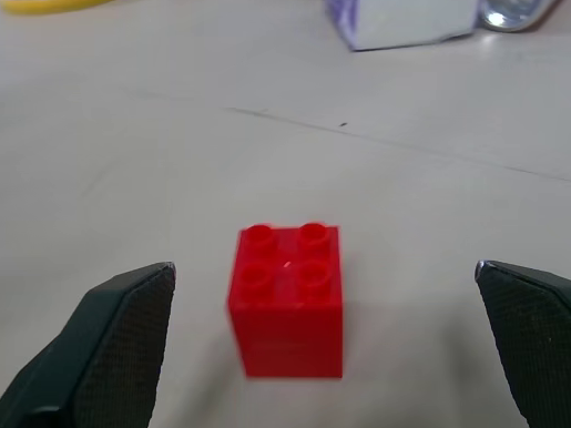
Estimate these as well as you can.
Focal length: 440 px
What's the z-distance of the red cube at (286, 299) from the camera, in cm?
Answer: around 10.9 cm
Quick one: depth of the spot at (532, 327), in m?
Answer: around 0.079 m
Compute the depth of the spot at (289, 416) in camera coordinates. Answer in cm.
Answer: around 11.9 cm
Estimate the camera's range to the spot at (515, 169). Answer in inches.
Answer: around 7.8 in
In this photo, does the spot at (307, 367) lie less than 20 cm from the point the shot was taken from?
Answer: yep
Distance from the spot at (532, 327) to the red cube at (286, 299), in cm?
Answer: around 5.4 cm
